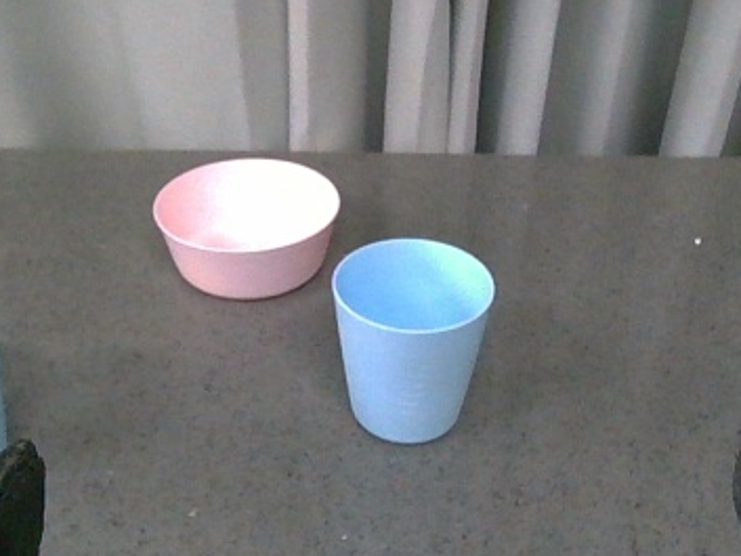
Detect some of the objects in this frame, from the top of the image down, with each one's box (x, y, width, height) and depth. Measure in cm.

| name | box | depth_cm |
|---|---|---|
| pink bowl | [153, 159, 187, 141] | 59.2 |
| light blue cup | [332, 239, 163, 204] | 44.2 |

